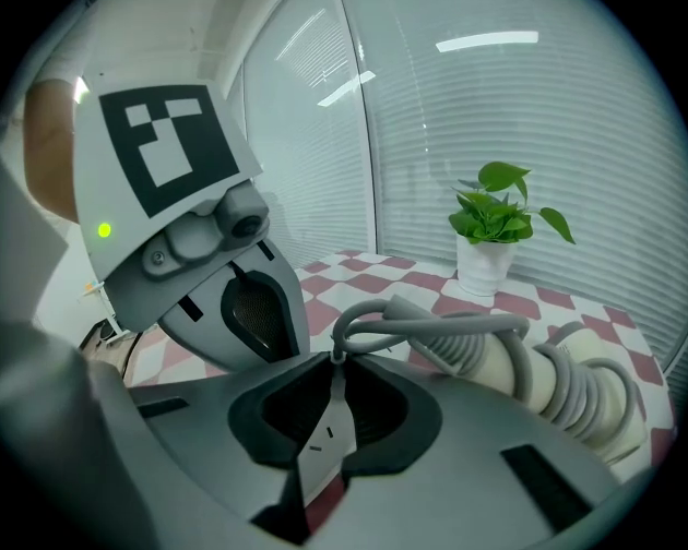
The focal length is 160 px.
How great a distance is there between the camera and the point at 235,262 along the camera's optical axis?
91 mm

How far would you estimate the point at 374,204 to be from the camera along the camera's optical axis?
49.1cm

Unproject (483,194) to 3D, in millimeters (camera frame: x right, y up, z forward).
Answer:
(219, 125, 197)

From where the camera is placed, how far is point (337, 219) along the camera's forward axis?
0.645 metres

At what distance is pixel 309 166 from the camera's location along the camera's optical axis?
636 mm

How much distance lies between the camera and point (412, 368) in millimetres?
78

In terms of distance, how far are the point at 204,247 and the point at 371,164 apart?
1.704 feet

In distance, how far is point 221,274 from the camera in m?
0.082

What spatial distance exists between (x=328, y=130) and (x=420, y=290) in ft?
2.087

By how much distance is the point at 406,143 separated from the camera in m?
0.359

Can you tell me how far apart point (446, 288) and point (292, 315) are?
280mm

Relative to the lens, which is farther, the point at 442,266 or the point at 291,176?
the point at 291,176

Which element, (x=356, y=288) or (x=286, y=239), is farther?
(x=286, y=239)

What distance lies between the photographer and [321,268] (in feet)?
1.452

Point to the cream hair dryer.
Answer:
[578, 389]

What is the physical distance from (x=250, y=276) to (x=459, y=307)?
0.277m

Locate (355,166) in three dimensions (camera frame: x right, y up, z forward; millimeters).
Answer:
(39, 363, 489)

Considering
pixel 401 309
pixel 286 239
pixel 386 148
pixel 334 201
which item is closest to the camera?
pixel 401 309
